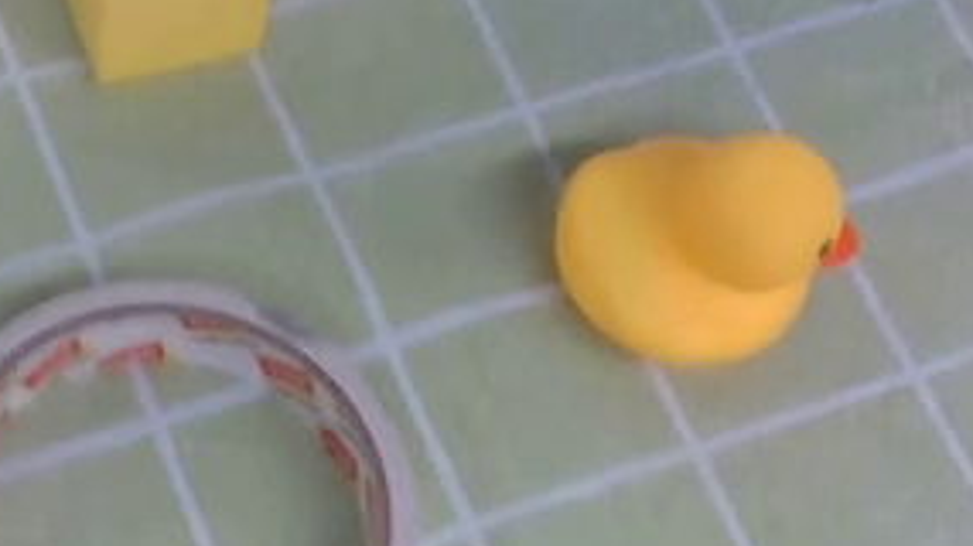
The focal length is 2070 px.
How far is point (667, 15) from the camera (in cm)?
46.1
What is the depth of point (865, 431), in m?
0.420
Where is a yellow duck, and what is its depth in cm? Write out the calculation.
Pixel: (698, 243)
Edges: (557, 257), (857, 244)
Apparent span = sqrt((857 - 557)**2 + (257 - 244)**2) = 300 px
Actual span ~ 5.9 cm
Distance = focal length * actual span / apparent span = 2070 * 5.9 / 300 = 40.7 cm
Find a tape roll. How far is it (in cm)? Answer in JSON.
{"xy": [128, 325], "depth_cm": 40.1}
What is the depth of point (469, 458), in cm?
41.0
